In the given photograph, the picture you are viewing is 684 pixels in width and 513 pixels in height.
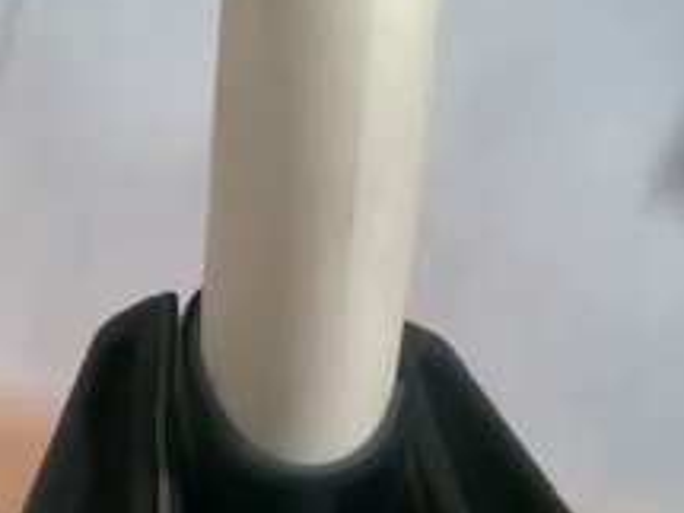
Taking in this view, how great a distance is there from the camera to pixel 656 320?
816 millimetres

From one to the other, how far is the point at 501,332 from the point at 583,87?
19.1 centimetres

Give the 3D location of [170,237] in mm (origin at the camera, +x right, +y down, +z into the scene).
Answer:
(-113, -12, 678)

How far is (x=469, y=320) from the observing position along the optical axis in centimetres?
77.2

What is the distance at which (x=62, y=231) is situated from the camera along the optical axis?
2.159 ft

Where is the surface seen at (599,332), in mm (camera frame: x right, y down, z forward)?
(191, 60, 810)

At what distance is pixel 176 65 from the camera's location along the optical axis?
61.7cm

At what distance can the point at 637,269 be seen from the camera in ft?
2.571

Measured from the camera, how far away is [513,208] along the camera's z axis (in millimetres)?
728

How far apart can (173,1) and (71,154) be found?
0.366 feet

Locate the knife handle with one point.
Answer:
(335, 93)

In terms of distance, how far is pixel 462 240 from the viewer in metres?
0.734

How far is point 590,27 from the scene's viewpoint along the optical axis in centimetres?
66.7

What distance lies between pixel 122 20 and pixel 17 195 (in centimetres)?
13.0
